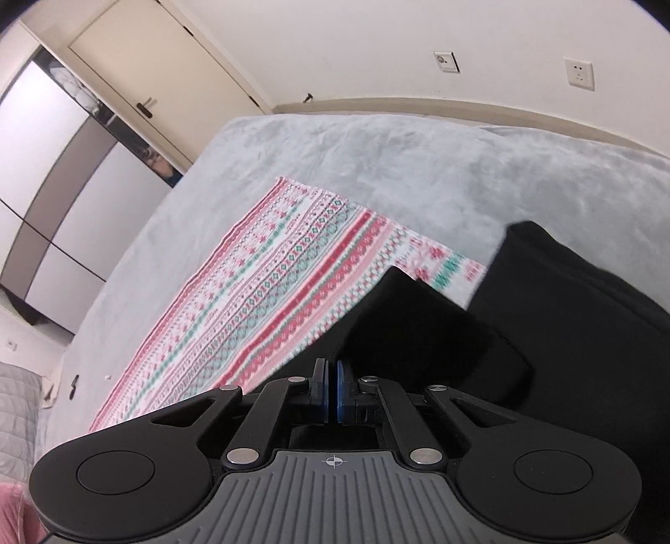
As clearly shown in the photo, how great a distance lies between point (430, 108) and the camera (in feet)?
3.86

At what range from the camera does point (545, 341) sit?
0.20 metres

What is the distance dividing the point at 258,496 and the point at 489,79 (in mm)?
1209

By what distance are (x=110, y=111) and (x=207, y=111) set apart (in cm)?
79.0

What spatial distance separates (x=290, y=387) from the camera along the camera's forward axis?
9.3 cm

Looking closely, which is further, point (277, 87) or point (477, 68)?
point (277, 87)

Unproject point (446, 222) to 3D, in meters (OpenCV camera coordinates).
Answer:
(0.124, -0.080, 0.340)

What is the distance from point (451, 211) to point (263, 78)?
2.17 m

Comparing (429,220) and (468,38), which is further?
(468,38)

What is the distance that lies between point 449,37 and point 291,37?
3.003 feet

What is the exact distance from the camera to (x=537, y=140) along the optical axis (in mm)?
296

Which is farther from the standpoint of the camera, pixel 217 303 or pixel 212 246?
pixel 212 246

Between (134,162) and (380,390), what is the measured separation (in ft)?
7.00

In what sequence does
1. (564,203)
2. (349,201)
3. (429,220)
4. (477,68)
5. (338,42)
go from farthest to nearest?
(338,42) → (477,68) → (349,201) → (429,220) → (564,203)

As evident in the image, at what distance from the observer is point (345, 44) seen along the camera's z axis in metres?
1.09

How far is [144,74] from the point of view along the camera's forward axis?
4.920 ft

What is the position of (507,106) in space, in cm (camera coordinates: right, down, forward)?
(60.7, -66.7, 85.7)

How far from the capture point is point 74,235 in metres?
1.52

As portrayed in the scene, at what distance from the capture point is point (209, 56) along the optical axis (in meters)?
1.69

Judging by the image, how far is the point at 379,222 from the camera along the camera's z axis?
1.305 feet

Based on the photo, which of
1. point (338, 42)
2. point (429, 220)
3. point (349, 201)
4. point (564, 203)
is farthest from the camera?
point (338, 42)

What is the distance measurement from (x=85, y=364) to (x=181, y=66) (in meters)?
2.07

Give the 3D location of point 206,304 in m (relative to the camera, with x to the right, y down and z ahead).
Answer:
(-0.245, 0.025, 0.540)
